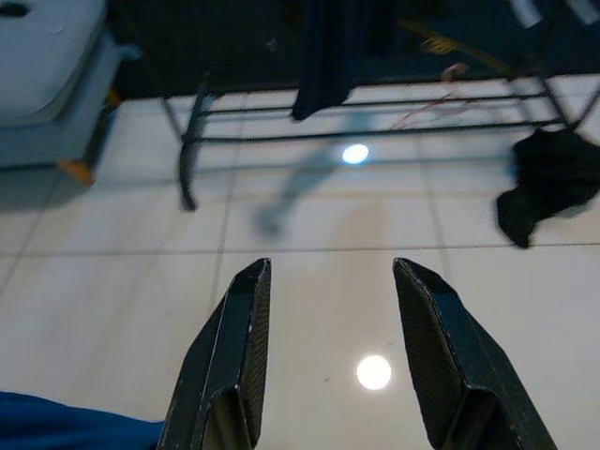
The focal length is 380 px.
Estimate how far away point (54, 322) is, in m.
0.92
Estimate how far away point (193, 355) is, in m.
0.07
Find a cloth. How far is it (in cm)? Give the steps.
Position in the image: (557, 161)
Opposite edges: (516, 143), (565, 208)
Size in pixels = √((565 - 516)² + (208 - 143)²) = 81 px
Physical size ≈ 21.4 cm
Depth = focal length × physical size / size in pixels = 380 × 21.4 / 81 = 100.4 cm
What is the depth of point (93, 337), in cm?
89.0
